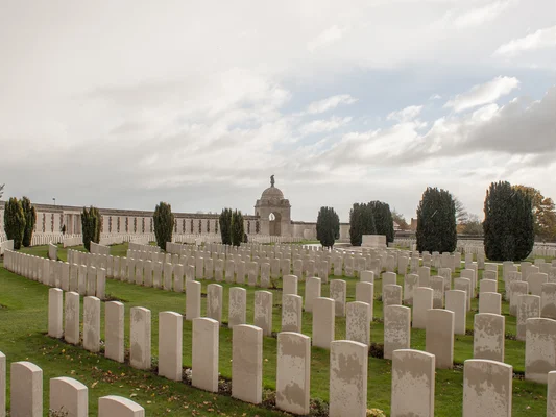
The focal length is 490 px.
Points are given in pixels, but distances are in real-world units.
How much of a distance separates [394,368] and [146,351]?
3.49 meters

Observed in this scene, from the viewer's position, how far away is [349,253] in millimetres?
19740

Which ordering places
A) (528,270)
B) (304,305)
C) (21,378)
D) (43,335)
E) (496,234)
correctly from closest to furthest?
(21,378) < (43,335) < (304,305) < (528,270) < (496,234)

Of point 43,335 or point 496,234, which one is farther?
point 496,234

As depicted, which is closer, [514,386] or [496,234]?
[514,386]

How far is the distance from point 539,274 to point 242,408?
32.2 ft

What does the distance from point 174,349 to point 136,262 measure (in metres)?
9.96

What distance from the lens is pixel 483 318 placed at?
22.6ft

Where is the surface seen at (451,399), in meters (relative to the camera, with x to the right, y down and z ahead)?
(2.06, 2.28, 5.79)

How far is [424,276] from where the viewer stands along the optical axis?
12.7 metres

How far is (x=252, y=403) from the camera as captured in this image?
5645 mm

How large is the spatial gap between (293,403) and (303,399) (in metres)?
0.14

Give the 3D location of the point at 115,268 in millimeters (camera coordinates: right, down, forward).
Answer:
(-5533, 2043, 16580)

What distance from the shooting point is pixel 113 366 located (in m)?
6.89

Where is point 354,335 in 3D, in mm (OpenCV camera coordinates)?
(1191, 1983, 7613)

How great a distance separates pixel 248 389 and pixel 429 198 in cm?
2835

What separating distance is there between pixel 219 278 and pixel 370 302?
7.40 metres

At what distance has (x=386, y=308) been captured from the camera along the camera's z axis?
741cm

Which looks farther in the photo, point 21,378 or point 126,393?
point 126,393

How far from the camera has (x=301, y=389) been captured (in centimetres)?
533

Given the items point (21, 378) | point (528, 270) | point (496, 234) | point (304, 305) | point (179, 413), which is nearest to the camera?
point (21, 378)

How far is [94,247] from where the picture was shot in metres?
22.8

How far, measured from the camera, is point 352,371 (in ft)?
16.5
